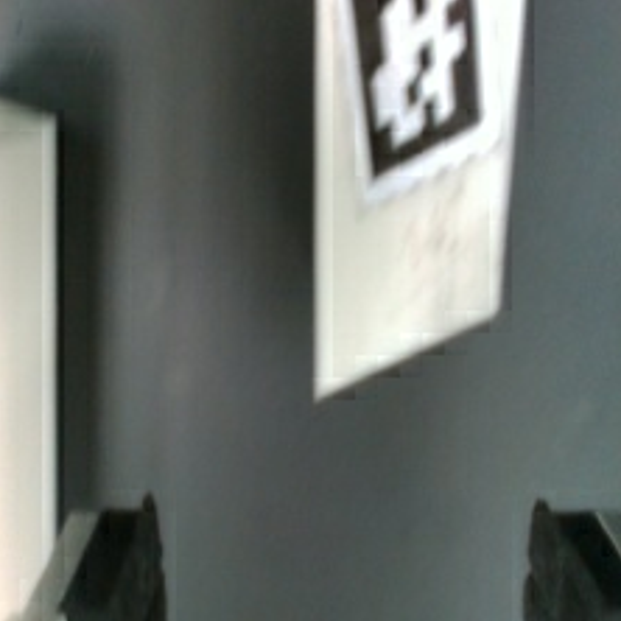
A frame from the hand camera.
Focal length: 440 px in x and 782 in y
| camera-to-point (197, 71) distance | 109 mm |
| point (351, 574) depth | 134 mm |
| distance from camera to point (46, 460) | 130 mm |
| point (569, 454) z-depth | 125 mm |
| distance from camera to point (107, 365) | 124 mm |
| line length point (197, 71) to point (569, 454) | 116 mm |
